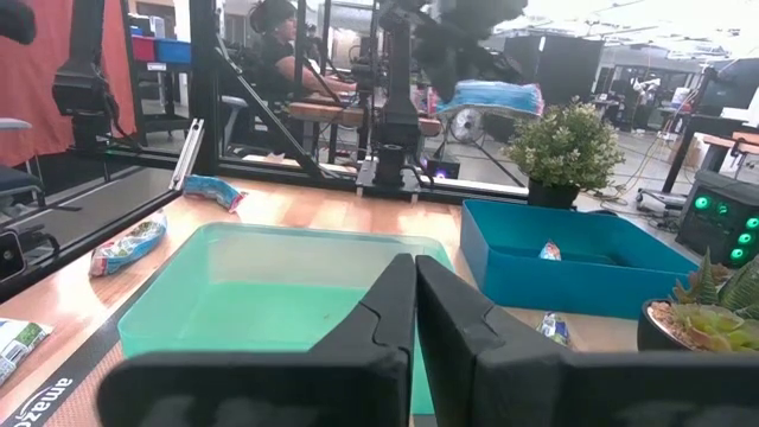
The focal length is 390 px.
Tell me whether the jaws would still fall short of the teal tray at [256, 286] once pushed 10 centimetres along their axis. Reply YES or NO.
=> YES
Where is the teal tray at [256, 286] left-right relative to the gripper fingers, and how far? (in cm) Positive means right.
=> -14.8
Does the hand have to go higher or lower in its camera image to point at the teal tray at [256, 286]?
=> down
